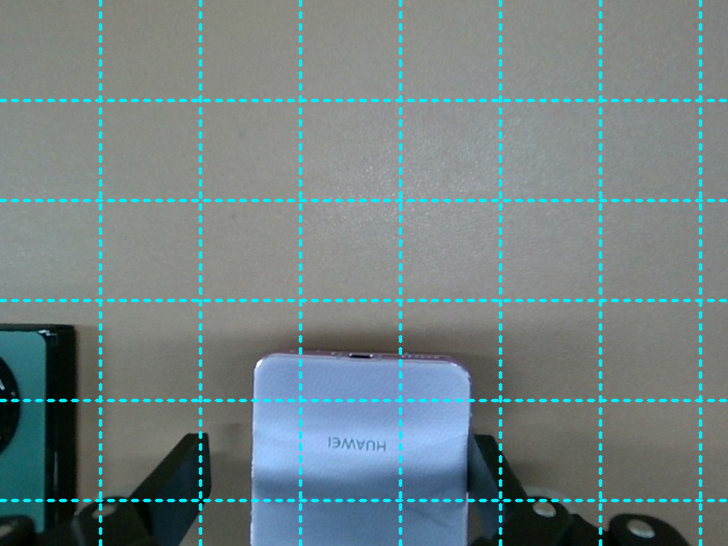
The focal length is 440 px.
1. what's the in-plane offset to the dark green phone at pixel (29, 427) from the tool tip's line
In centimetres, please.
left: 11.5cm, up: 0.7cm
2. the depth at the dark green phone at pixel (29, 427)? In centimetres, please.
16.2cm
